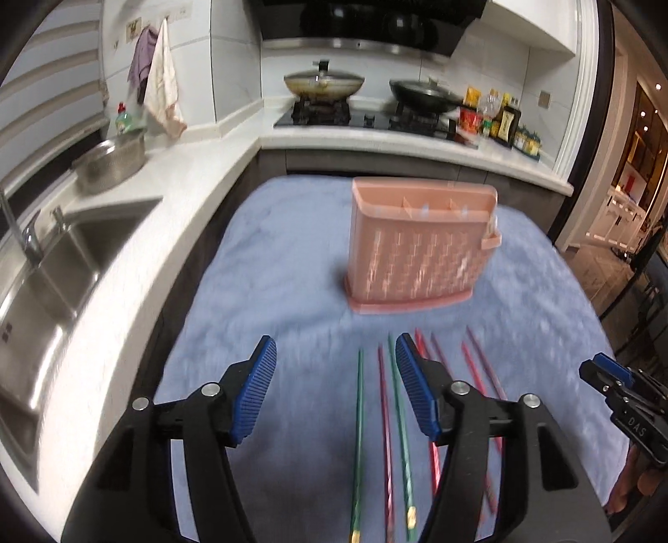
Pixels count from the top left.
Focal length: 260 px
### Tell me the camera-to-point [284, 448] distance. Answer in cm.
19.6 cm.

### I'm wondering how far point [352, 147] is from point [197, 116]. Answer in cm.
About 51.6 cm.

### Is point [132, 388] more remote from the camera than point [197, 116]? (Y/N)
N

